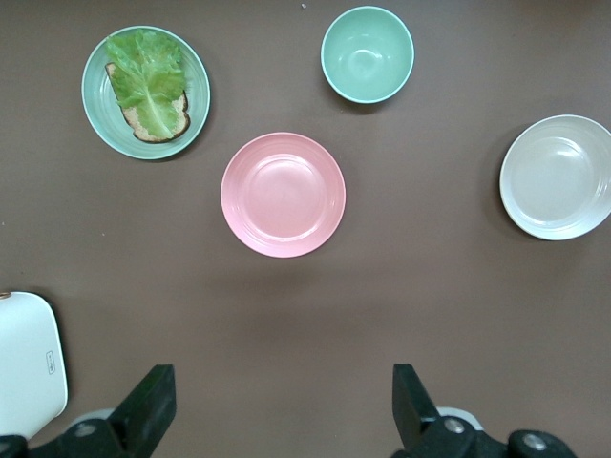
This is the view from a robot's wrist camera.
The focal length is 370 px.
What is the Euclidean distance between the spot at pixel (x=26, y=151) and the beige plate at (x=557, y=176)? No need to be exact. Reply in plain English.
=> Best guess: 871mm.
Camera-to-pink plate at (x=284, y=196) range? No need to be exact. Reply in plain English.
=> Estimated at 608mm.
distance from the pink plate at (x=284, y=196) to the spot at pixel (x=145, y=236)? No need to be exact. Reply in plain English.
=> Looks like 245mm.
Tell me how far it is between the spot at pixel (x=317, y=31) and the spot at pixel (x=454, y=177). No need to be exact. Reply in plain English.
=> The distance is about 320mm.
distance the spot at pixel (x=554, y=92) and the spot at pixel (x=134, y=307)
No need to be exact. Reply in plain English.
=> I'd say 782mm.
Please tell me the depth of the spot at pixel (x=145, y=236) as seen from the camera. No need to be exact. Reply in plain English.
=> 624mm from the camera.
